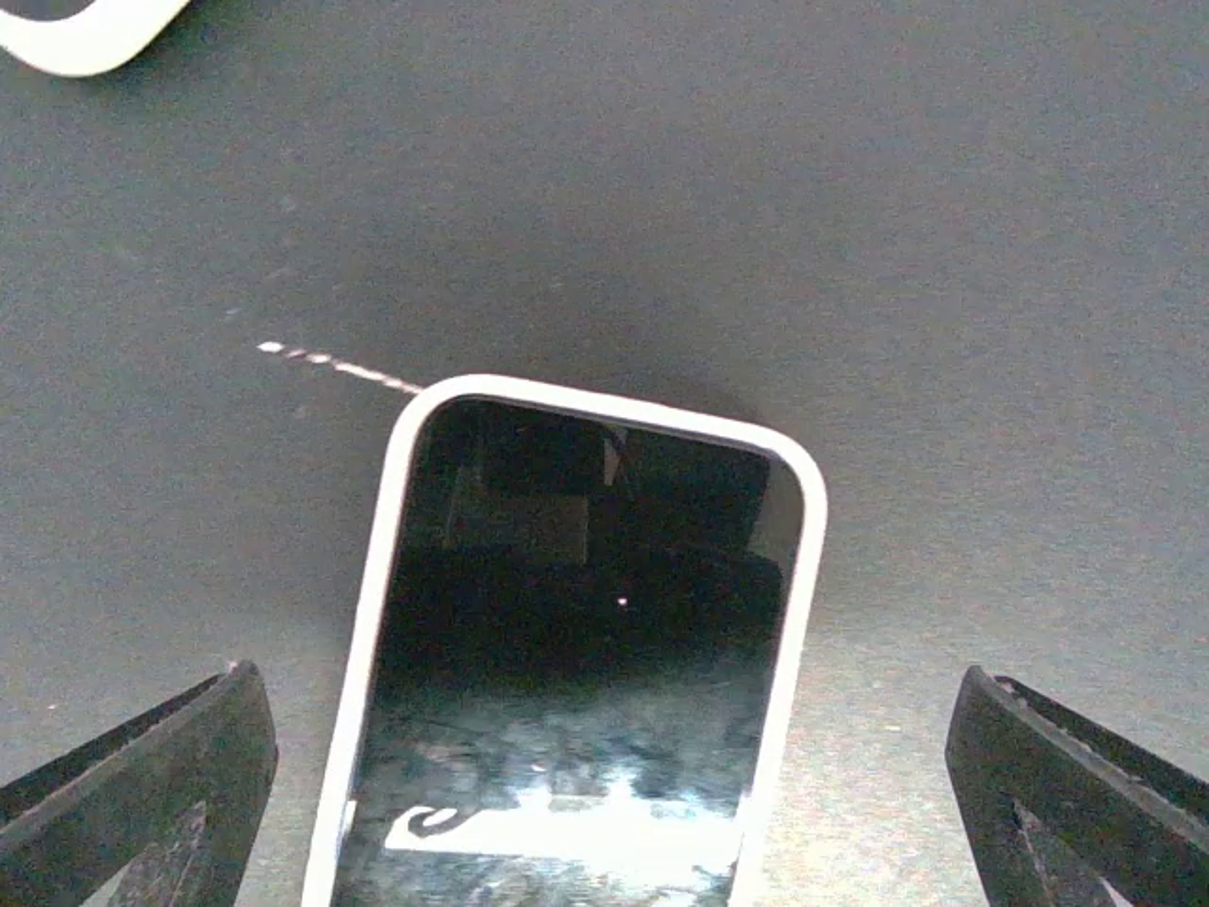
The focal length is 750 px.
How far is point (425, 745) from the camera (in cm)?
12.6
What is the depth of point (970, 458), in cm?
14.6
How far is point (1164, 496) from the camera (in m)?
0.150
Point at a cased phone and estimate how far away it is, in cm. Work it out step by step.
Pixel: (586, 662)
Edges: (354, 631), (791, 712)
Span in pixels = sqrt((791 - 354)^2 + (712 - 631)^2) = 444 px
True span: about 7.8 cm
Depth = focal length * true span / span in pixels = 750 * 7.8 / 444 = 13.2 cm
